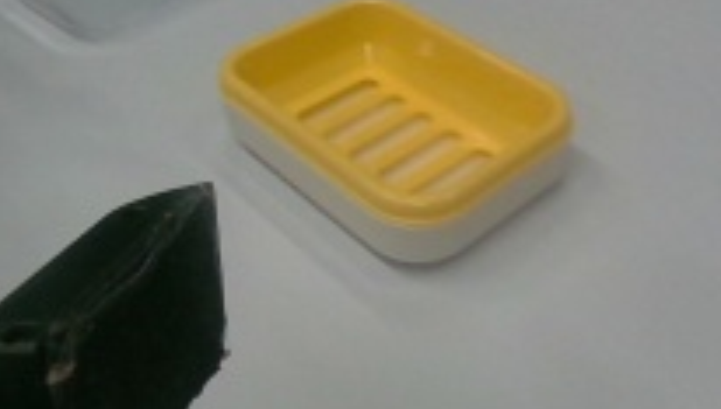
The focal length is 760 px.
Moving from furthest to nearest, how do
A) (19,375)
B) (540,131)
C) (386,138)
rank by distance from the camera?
(386,138) > (540,131) > (19,375)

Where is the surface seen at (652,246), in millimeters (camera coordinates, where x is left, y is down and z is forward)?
(-111, 16, 278)

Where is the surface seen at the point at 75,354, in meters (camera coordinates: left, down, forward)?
(0.023, 0.013, 0.067)

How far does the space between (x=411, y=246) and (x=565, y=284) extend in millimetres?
58

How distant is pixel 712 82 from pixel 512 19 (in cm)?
10.9

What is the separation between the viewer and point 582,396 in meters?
0.23

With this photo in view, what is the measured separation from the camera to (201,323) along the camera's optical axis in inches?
3.47

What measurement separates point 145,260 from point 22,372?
1.6cm

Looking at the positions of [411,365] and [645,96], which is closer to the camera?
[411,365]

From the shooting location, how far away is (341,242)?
29.1 centimetres

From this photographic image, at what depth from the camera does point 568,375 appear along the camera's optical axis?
0.791 feet

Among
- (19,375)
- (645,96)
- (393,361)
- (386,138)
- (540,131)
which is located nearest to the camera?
(19,375)

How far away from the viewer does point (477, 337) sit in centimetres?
25.5

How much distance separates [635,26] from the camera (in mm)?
391

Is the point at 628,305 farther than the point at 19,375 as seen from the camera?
Yes

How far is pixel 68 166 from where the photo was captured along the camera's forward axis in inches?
13.19

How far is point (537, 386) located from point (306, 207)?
4.60 inches

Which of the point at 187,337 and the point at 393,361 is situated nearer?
the point at 187,337

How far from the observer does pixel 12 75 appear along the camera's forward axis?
38.7cm

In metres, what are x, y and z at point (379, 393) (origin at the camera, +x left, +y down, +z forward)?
(-0.007, 0.060, 0.243)

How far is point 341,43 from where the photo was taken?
13.72 inches

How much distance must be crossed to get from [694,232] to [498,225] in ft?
0.25

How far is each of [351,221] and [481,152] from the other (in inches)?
2.60
